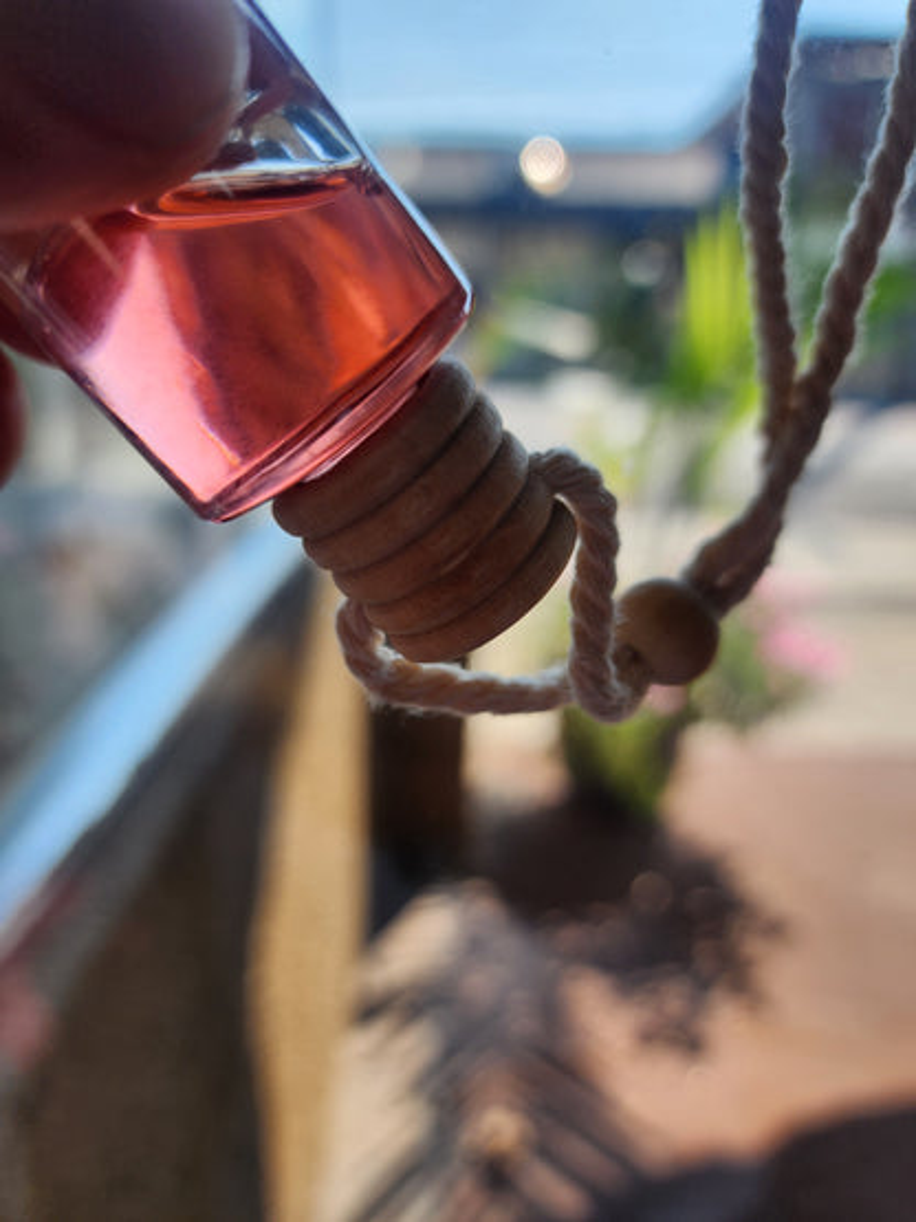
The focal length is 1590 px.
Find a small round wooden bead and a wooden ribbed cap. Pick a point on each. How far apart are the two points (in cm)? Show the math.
Small round wooden bead: at (668, 630), depth ≈ 13.1 cm
Wooden ribbed cap: at (437, 522), depth ≈ 11.4 cm
Offset across the image ≈ 2.0 cm
Depth offset = 13.1 - 11.4 = 1.7 cm
Distance = √(offset across the image² + depth offset²) = √(2.0² + 1.7²) = 2.6 cm
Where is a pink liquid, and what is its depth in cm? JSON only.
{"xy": [249, 326], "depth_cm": 11.3}
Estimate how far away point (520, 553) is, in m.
0.116
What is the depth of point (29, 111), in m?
0.109
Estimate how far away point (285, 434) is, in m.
0.113
